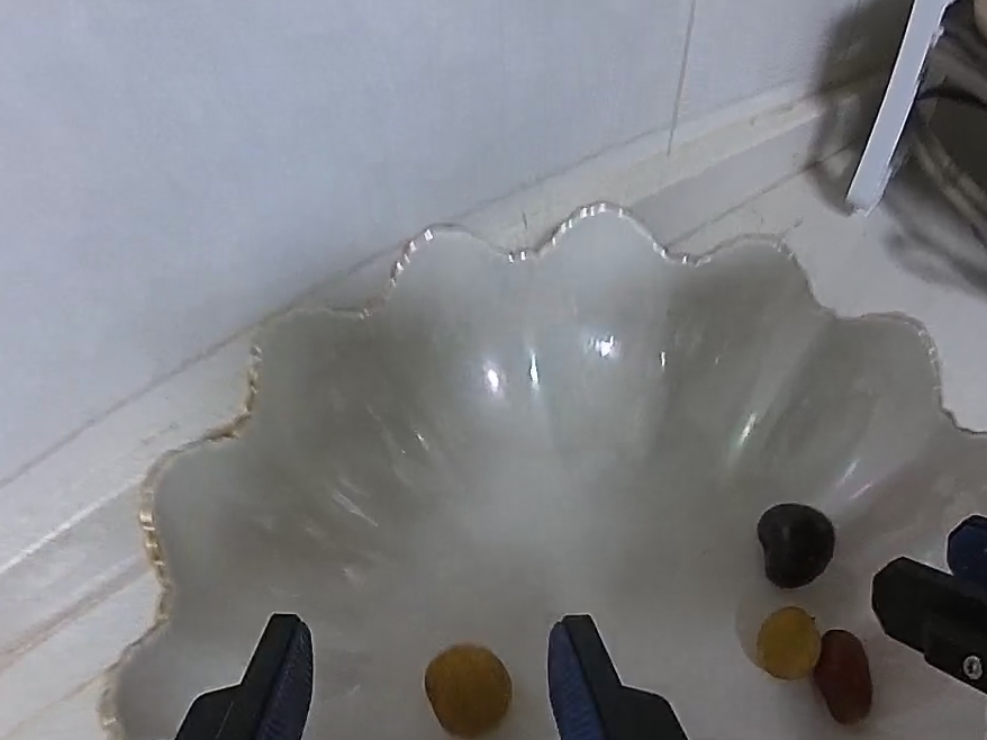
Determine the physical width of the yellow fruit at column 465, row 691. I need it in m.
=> around 0.025 meters
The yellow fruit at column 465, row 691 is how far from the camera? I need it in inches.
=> around 7.6 inches
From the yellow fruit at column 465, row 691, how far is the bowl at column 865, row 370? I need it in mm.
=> around 176 millimeters
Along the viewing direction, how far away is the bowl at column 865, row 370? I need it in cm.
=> around 21.0 centimeters
